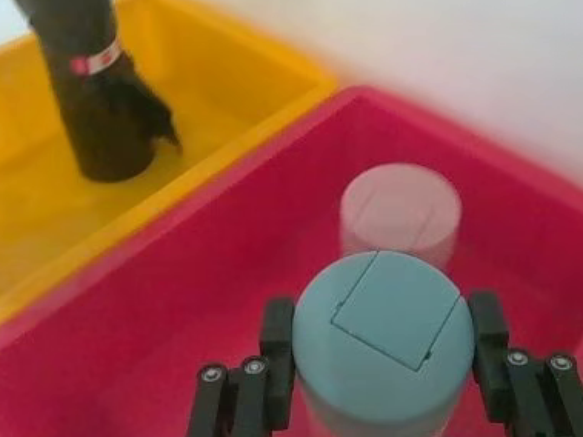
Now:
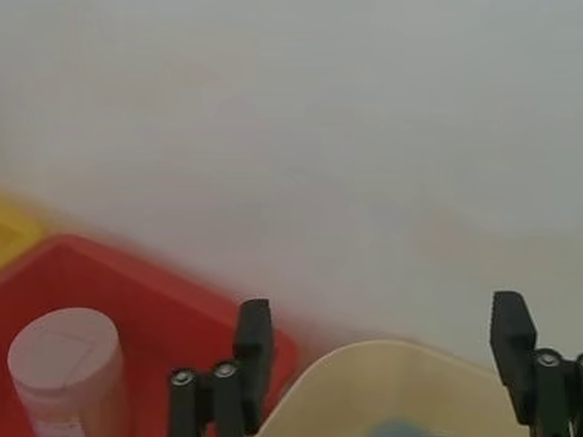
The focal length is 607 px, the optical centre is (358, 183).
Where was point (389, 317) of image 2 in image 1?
out of view
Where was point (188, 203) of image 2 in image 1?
[525, 58]
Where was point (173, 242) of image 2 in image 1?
[487, 106]
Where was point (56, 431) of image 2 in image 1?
hidden
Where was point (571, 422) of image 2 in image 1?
on the gripper
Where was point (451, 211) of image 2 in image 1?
out of view
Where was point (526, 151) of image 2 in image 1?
out of view
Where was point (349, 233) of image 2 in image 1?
out of view
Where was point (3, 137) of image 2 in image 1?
out of view
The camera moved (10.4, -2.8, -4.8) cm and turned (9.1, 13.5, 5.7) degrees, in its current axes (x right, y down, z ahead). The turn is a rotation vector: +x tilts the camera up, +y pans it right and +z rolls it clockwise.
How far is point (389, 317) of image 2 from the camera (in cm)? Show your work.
In image 1: out of view, so can't triangulate
Depth by eye ≈ 33.3 cm
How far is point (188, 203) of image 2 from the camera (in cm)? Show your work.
In image 1: (525, 58)
Lens distortion: small
Corrected for the turn = (525, 58) rotated by (-9.1, -13.5, -5.7) degrees = (368, 151)
Parallax in x = 368 - 188 = 180 px
Pixels from centre = 368 - 358 = 10 px
Depth = (focal length × move right - pixels from centre × move ahead) / parallax = (607 × 10.4 - 10 × (-4.8)) / 180 = (6312.8 - (-48)) / 180 = 6360.8 / 180 = 35.3 cm
